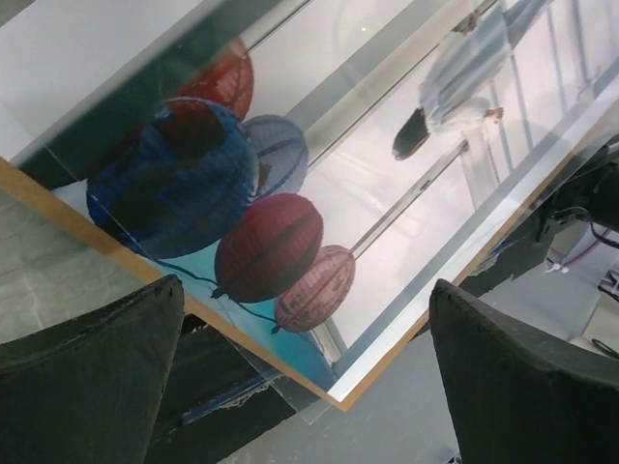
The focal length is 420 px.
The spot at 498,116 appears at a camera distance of 27.8 centimetres.
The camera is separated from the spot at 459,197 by 29.5 centimetres.
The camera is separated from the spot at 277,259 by 21.7 centimetres.
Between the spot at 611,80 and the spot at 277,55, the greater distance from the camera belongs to the spot at 611,80.
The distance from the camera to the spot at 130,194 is 15.8 centimetres.
